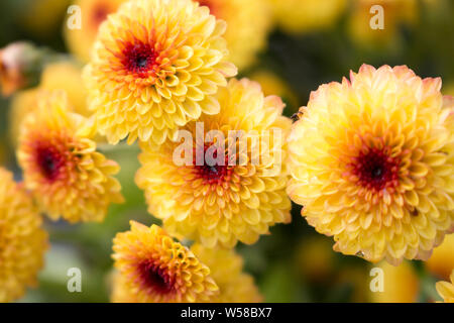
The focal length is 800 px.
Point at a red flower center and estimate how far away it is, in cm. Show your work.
Location: (376, 169)
Endpoints: (353, 159), (398, 177)
Size in pixels = √((398 − 353)² + (177 − 159)²) = 48 px
Physical size ≈ 1.3 cm
Distance from the camera = focal length × physical size / size in pixels = 800 × 1.3 / 48 = 21.7 cm
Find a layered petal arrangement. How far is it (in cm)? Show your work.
Location: (225, 178)
Endpoints: (173, 232), (279, 99)
Size in pixels = √((279 − 173)² + (232 − 99)²) = 170 px
Physical size ≈ 5.1 cm
Distance from the camera = focal length × physical size / size in pixels = 800 × 5.1 / 170 = 24.0 cm
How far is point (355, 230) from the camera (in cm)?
22.5
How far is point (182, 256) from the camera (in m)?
0.246
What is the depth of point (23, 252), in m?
0.279
